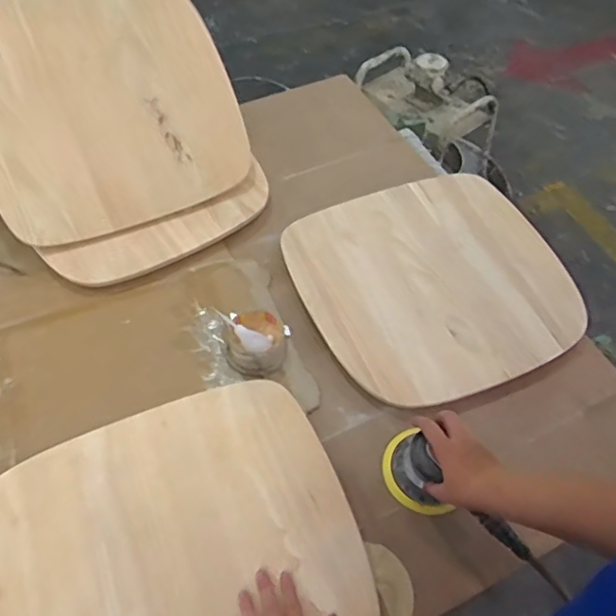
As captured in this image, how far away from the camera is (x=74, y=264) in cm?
93.3

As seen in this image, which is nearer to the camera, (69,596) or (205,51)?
(69,596)

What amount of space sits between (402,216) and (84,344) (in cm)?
57.8

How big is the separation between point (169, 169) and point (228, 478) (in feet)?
1.80

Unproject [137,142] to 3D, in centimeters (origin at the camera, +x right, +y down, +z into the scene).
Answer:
(-29.6, -28.8, 97.2)

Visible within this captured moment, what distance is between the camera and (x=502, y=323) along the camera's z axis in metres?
0.88

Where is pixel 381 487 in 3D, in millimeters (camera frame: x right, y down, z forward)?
(100, 245, 767)

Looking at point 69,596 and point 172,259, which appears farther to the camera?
point 172,259

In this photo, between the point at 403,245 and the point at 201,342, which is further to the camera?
the point at 403,245

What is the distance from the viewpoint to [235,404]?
78.8 centimetres

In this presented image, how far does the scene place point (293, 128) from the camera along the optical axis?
132.3cm

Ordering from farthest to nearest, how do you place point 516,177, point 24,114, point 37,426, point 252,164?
point 516,177 > point 252,164 > point 24,114 > point 37,426

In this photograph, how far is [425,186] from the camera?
3.434 feet

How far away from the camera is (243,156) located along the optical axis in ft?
3.37

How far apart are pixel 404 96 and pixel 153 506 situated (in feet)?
4.22

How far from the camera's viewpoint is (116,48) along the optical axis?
3.147 ft

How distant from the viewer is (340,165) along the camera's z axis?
1.16 metres

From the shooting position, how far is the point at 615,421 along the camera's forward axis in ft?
2.72

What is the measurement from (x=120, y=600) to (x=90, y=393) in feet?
1.00

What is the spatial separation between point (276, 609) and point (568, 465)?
1.450 feet

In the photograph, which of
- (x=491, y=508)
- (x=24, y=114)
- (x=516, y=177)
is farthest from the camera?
(x=516, y=177)

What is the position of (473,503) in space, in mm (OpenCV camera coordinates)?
(189, 222, 637)

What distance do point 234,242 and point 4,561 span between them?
583 mm
